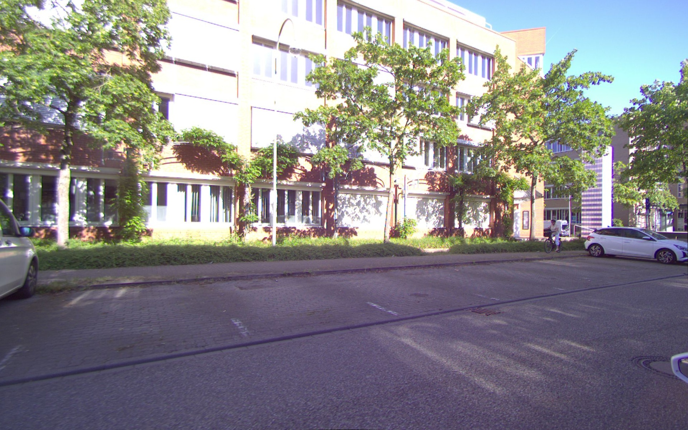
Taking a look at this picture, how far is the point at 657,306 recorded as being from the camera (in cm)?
659

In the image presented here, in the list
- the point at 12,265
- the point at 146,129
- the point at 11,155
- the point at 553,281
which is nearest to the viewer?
the point at 12,265

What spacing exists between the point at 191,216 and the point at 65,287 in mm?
9551

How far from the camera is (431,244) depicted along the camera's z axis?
69.3 feet

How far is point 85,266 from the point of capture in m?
9.33

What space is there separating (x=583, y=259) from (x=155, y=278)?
1571 cm

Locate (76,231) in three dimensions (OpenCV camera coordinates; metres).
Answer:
(-10.47, 0.52, 13.68)

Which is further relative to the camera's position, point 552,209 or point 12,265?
point 552,209

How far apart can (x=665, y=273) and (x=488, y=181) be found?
15.3m

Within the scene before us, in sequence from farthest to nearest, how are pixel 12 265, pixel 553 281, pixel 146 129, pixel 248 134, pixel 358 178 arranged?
pixel 358 178 → pixel 248 134 → pixel 146 129 → pixel 553 281 → pixel 12 265

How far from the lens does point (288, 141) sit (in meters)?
17.8

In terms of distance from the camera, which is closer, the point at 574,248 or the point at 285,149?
the point at 285,149

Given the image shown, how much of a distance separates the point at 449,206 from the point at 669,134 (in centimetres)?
1187

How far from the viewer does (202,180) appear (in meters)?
16.1

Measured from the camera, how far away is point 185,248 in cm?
1088

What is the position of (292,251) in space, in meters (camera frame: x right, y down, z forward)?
(-1.93, 1.17, 12.68)

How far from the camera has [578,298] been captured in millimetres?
7288

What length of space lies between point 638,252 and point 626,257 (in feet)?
1.44

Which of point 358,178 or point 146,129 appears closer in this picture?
point 146,129

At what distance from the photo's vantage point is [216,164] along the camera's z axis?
16.3 meters

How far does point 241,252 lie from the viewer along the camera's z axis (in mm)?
11744

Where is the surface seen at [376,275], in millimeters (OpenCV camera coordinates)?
(828, 1529, 9752)

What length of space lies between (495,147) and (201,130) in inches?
649
